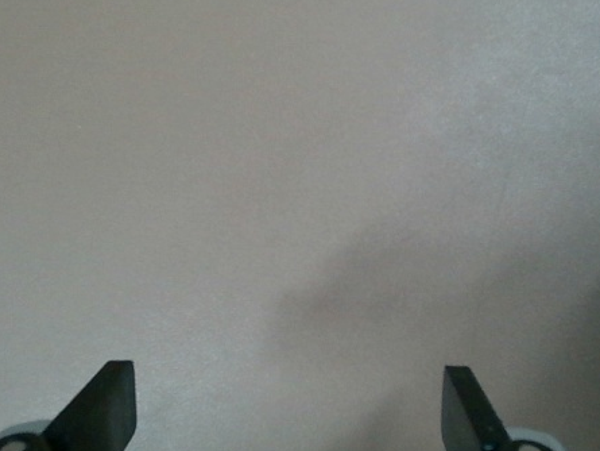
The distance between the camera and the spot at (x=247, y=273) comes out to 23.6 centimetres.
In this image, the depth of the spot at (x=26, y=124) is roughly 25.9 centimetres.
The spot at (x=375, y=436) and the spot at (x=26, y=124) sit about 21.9 centimetres from each other.
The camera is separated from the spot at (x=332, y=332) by 22.9 centimetres.
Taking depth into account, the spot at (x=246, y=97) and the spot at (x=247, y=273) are 8.1 centimetres apart.
